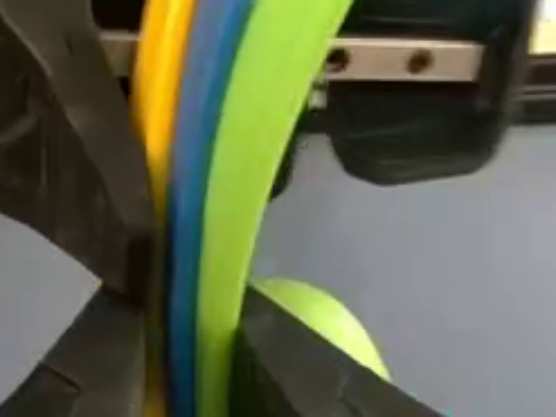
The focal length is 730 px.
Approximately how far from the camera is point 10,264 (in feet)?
1.364

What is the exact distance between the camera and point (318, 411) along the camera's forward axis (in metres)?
0.071

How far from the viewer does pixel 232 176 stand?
0.084 m

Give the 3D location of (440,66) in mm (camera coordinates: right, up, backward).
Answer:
(34, 31, -173)

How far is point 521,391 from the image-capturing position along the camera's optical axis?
1.124 ft

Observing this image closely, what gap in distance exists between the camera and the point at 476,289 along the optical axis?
15.47 inches

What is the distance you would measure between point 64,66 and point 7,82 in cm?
2.6

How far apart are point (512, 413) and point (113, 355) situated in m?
0.287

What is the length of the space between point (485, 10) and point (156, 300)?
112mm

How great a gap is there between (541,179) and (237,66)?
0.410 metres

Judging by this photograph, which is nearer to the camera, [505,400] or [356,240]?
[505,400]

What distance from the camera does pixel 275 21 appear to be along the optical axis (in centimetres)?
8.3

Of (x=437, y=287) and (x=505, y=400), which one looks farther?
(x=437, y=287)

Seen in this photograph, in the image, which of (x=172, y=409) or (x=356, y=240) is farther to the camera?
(x=356, y=240)

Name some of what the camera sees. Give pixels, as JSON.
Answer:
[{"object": "green bowl", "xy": [325, 314]}]

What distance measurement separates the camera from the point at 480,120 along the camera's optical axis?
0.177 meters

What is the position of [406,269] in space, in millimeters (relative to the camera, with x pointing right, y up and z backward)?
(63, -31, -405)

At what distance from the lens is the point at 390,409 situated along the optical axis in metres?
0.072
